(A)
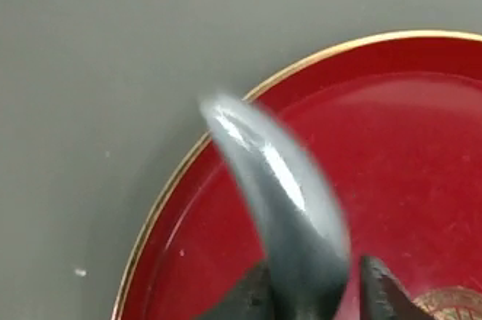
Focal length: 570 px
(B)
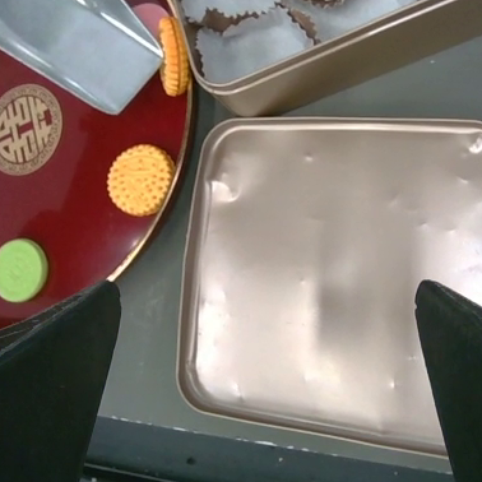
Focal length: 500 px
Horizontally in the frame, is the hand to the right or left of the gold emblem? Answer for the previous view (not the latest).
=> left
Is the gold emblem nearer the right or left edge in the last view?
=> left
